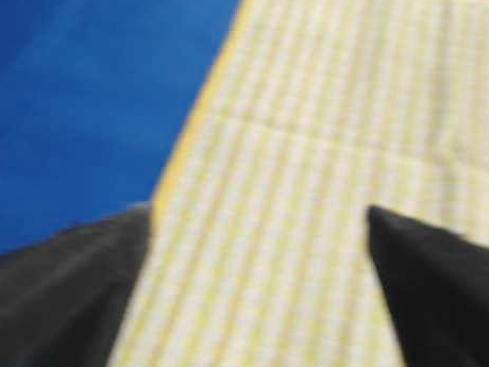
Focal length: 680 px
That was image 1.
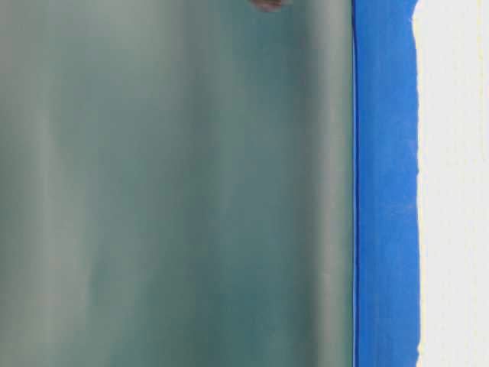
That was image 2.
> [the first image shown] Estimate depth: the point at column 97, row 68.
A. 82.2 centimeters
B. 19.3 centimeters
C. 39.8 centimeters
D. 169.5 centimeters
C.
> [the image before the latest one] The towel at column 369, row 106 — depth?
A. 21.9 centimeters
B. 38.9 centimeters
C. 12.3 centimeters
B.
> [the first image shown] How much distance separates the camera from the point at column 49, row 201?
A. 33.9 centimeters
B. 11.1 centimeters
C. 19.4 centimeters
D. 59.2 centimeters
A.
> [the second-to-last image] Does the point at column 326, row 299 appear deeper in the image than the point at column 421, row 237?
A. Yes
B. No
A.
